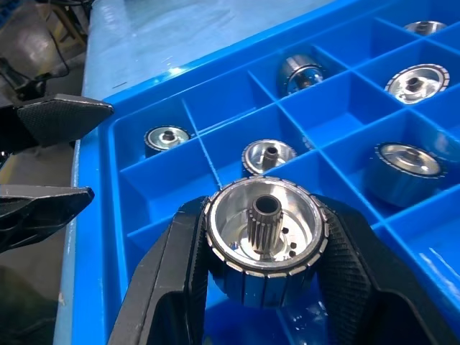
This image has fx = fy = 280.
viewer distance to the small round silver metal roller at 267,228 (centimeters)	7
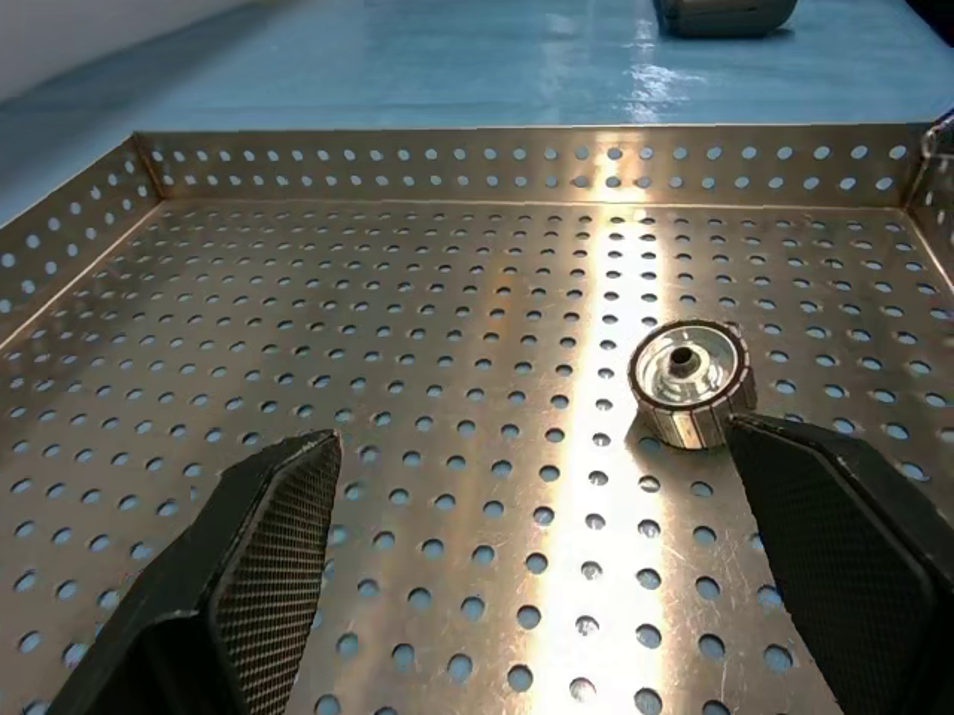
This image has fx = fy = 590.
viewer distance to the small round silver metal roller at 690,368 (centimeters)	18
